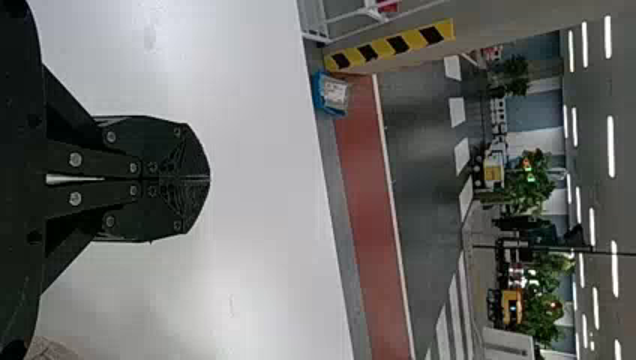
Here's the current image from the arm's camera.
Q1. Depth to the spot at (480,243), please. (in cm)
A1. 686.3cm.

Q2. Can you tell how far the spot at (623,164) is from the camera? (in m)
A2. 5.880m.

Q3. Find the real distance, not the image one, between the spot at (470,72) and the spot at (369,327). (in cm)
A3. 858.0cm.

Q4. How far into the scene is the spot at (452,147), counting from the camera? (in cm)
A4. 597.9cm.

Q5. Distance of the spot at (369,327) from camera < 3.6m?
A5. Yes.

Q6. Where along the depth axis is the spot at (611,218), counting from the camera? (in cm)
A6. 679.8cm.

